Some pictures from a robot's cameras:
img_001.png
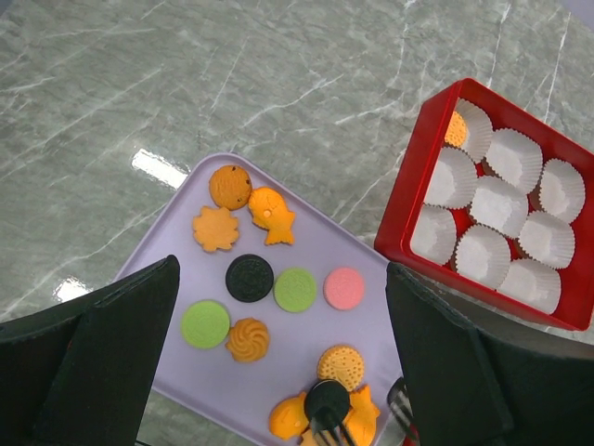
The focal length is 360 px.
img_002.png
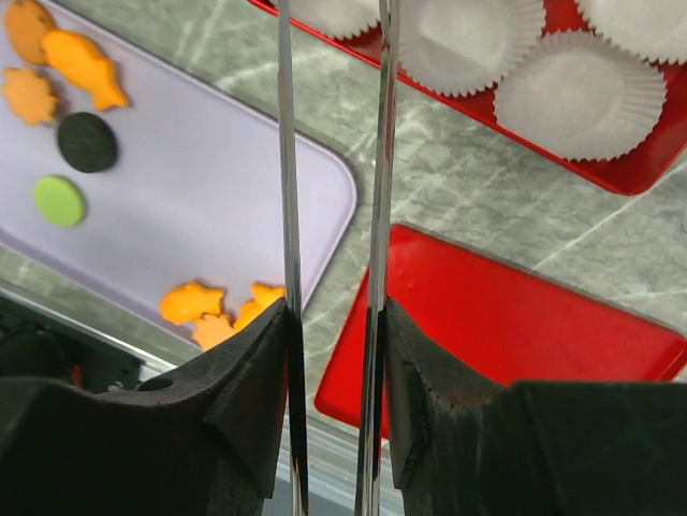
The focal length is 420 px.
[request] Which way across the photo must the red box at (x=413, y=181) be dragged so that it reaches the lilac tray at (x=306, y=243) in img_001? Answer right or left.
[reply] left
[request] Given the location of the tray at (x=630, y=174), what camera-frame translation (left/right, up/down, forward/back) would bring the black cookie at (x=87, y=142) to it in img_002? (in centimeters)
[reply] right by 36.1 cm; down by 4.1 cm; back by 8.6 cm
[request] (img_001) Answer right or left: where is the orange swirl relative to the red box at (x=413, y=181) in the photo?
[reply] left
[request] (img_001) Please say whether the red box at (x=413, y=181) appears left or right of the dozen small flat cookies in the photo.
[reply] right
